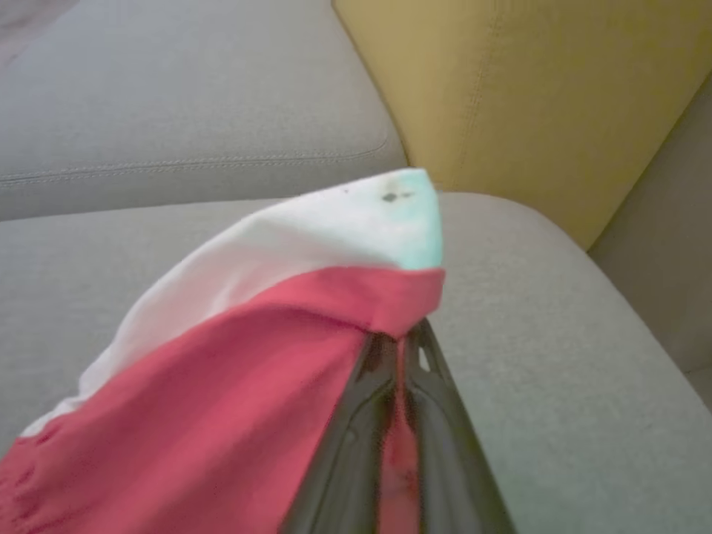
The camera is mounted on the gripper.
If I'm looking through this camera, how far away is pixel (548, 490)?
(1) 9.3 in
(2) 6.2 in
2
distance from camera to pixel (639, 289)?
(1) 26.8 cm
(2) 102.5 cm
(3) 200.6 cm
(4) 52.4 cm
4
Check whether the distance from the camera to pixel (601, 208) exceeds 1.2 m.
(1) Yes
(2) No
2
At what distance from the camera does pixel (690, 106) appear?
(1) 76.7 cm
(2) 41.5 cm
2
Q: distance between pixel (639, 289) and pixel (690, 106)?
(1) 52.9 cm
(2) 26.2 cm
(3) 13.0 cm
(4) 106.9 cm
2
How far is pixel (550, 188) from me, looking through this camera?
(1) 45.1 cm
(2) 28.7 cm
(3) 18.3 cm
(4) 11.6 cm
1
